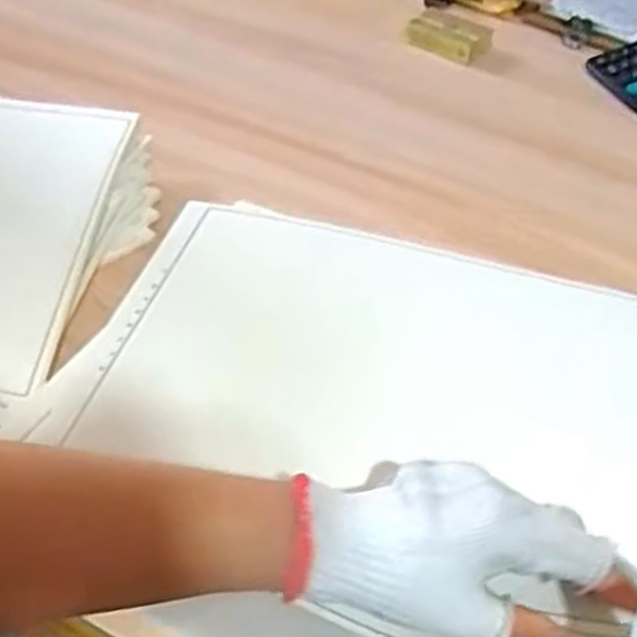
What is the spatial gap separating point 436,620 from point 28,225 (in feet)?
1.730

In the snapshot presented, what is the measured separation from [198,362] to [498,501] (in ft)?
0.741

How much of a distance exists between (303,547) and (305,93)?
718 mm

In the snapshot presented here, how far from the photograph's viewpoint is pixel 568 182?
2.968 ft

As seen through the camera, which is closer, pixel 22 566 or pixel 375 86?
pixel 22 566

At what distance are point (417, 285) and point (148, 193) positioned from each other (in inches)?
14.05

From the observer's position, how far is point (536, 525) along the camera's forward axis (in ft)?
1.224

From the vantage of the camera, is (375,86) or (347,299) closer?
(347,299)

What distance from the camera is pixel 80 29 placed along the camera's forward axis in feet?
3.698

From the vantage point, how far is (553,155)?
936 millimetres

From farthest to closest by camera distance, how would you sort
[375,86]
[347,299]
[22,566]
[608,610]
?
[375,86] → [347,299] → [608,610] → [22,566]

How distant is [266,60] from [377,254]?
0.541m

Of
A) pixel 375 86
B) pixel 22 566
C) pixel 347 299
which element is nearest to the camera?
pixel 22 566

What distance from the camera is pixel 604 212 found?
868 mm

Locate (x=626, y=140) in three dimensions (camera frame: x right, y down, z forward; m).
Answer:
(0.328, -0.185, 0.961)

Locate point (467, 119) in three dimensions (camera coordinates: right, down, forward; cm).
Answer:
(16.0, -20.5, 97.1)

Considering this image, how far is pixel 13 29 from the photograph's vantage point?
3.618 feet

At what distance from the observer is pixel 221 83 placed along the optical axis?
1036mm

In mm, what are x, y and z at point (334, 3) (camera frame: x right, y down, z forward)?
(22, -384, 1171)

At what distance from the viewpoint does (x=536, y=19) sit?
1146mm

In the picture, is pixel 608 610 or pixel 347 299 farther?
pixel 347 299

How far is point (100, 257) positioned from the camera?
0.791 metres

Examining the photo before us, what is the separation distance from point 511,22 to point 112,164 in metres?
0.576
